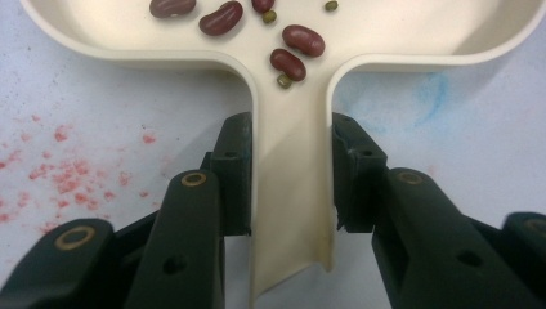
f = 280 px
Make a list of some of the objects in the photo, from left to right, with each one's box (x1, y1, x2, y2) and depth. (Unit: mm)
- red kidney bean: [200, 1, 243, 36], 103 mm
- red kidney bean: [270, 49, 306, 81], 104 mm
- red kidney bean: [282, 24, 326, 57], 103 mm

